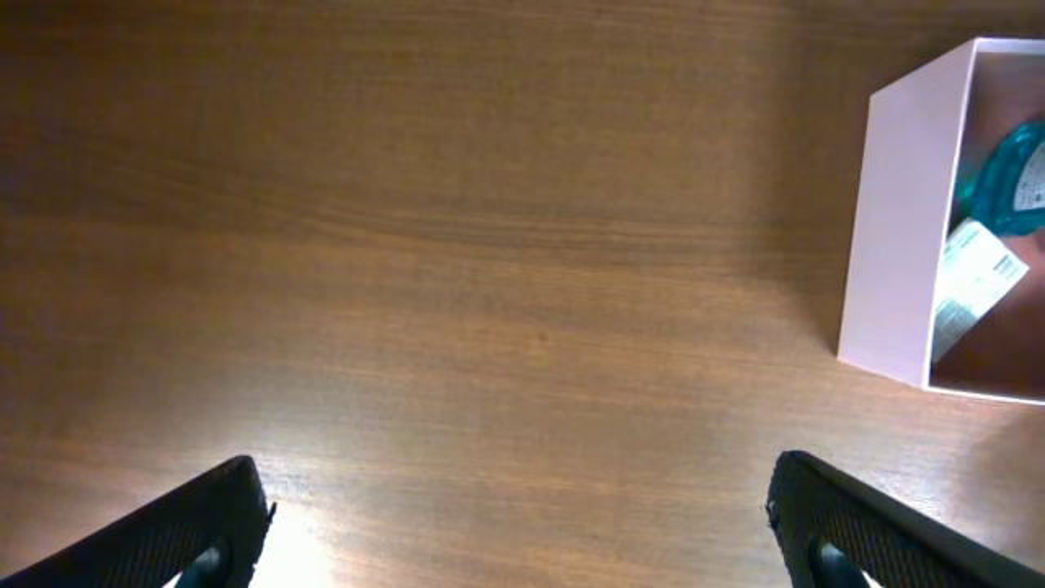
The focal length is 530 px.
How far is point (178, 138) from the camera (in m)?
0.417
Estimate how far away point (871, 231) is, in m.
0.354
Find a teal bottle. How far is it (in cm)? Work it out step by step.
Position in the image: (1003, 201)
Endpoints: (1001, 142), (1001, 236)
Apparent size = 236 - 142 = 94 px
Physical size ≈ 6.5 cm
Depth = focal length × physical size / apparent size = 530 × 6.5 / 94 = 36.6 cm
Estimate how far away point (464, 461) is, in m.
0.409
